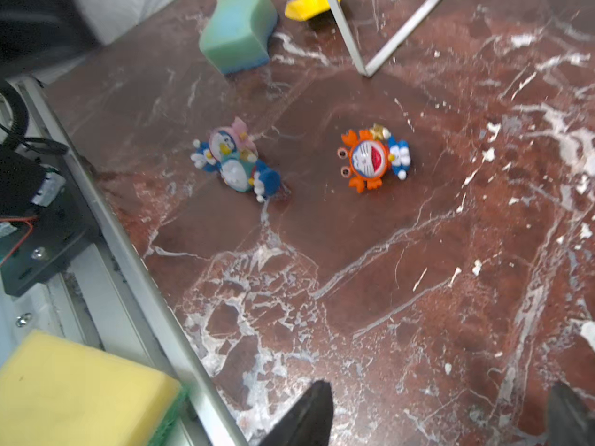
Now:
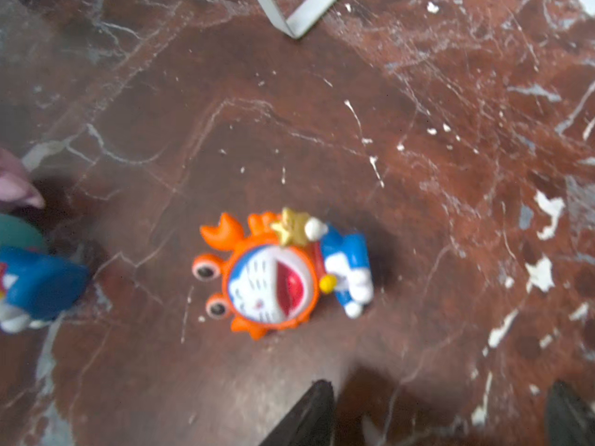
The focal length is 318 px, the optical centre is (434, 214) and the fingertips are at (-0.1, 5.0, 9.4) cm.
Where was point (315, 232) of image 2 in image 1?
[386, 134]
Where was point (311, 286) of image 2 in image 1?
[384, 158]
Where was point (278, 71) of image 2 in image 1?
[360, 91]
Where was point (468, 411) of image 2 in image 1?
[455, 208]
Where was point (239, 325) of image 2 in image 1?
[353, 183]
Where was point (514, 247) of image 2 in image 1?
[477, 146]
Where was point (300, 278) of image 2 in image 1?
[380, 154]
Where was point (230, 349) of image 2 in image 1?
[347, 200]
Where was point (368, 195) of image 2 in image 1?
[407, 135]
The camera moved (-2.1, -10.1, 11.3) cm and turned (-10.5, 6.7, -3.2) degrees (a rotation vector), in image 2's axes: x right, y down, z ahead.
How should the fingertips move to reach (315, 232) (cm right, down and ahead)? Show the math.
In image 1: (386, 134)
Lens distortion: small, but non-square pixels can throw off triangulation
Depth ≈ 9.4 cm
Right of the camera = (x - centre x) · depth / focal length = (315 - 434) · 9.4 / 318 = -3.5 cm
Down from the camera = (y - centre y) · depth / focal length = (232 - 214) · 9.4 / 318 = 0.5 cm
Offset = (right, down, depth) - fingertips = (-3.5, 0.5, 9.4) - (-0.1, 5.0, 9.4) = (-3.4, -4.5, 0.0) cm
Would the fingertips close on that exact spot? no
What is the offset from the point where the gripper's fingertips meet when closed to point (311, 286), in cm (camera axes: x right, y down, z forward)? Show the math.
In image 1: (384, 158)
Lens distortion: small
Without the rotation = (384, 158) rotated by (10.5, -6.7, 3.2) degrees = (346, 89)
Parallax in y = 89 - 286 = -197 px
Pixels from centre = 89 - 214 = -125 px
Depth = (focal length · move down - pixels from centre · move ahead) / parallax = (318 · (-10.1) - (-125) · 11.3) / (-197) = (-3211.8 - (-1412.5)) / (-197) = -1799.3 / (-197) = 9.1 cm
Right of the camera ≈ -3.5 cm
Down from the camera ≈ 1.9 cm
Offset = (right, down, depth) - fingertips = (-3.5, 1.9, 9.1) - (-0.1, 5.0, 9.4) = (-3.4, -3.1, -0.3) cm
Would the fingertips close on that exact spot? no
